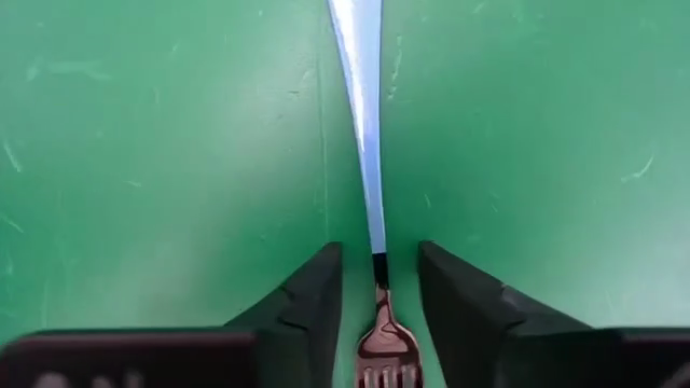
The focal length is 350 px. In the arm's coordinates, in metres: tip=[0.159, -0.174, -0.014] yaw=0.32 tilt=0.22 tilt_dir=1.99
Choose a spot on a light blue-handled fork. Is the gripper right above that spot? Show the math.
Light blue-handled fork: at (361, 98)
Where the gripper would land: (380, 255)
Gap right in the picture: about -0.006 m
Gap up in the picture: about 0.048 m
Picture right, in the arm's axes = (cos(yaw), sin(yaw)) = (cos(0.32), sin(0.32)) = (0.949, 0.315)
Picture up, in the arm's axes = (-sin(yaw), cos(yaw)) = (-0.315, 0.949)
Move = gap right * picture right + gap up * picture up = -0.006 * (0.949, 0.315) + 0.048 * (-0.315, 0.949) = (-0.021, 0.044) m
New position = tip + move = (0.159, -0.174) + (-0.021, 0.044) = (0.138, -0.130) m
Length of the move = sqrt((-0.021)^2 + 0.044^2) = 0.049 m
Lined up (within 0.02 m)? 0.049 >= 0.02, so no
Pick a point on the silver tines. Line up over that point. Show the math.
Silver tines: at (383, 350)
Where the gripper would land: (380, 255)
Gap right in the picture: about 0.001 m
Gap up in the picture: about -0.030 m
Picture right, in the arm's axes = (cos(yaw), sin(yaw)) = (cos(0.32), sin(0.32)) = (0.949, 0.315)
Picture up, in the arm's axes = (-sin(yaw), cos(yaw)) = (-0.315, 0.949)
Move = gap right * picture right + gap up * picture up = 0.001 * (0.949, 0.315) + (-0.030) * (-0.315, 0.949) = (0.010, -0.028) m
New position = tip + move = (0.159, -0.174) + (0.010, -0.028) = (0.169, -0.202) m
Length of the move = sqrt(0.010^2 + (-0.028)^2) = 0.030 m
Already lined up (within 0.02 m)? 0.030 >= 0.02, so no
